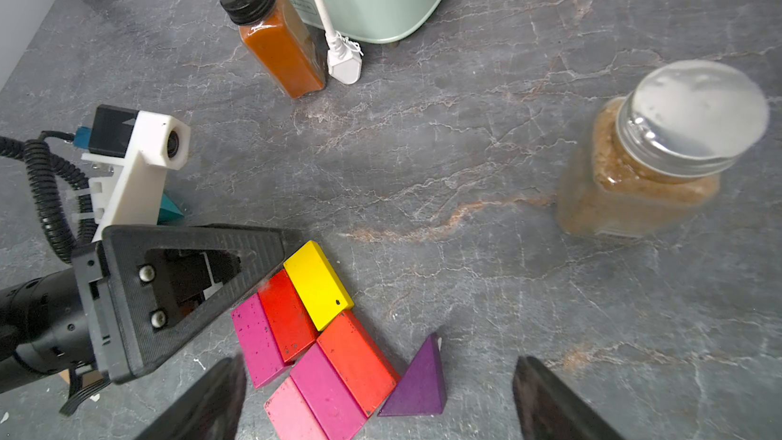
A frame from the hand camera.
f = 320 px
Please tell me how far I should go up or down in the tool frame to center on the purple wedge seen at (419, 381). (in cm) Use a full sentence.

The TCP, moving up or down in the tool frame to center on the purple wedge seen at (419, 381), needs to go 9.9 cm down.

What is the up/down distance the TCP must travel in the tool frame to align with the spice jar seen at (647, 155) (cm)? Use a full sentence.

To line the gripper up with the spice jar seen at (647, 155) in its own frame, it must move 4.3 cm up.

Is it a move to the right to line the TCP up with the spice jar seen at (647, 155)? Reply YES or NO.

YES.

Along the gripper's pointing direction, how far is the fingertip plane from the purple wedge seen at (419, 381) (cm)? Use a full sentence.

Only counting the approach direction, the purple wedge seen at (419, 381) is forward of the fingertip plane by 6.5 cm.

I need the approach-axis distance from the fingertips to the spice jar seen at (647, 155). (in cm) Use a full sentence.

The approach-axis offset between the TCP and the spice jar seen at (647, 155) is 5.9 cm.

Does the end effector have to travel left to line up with the purple wedge seen at (419, 381)? Reply YES or NO.

NO.

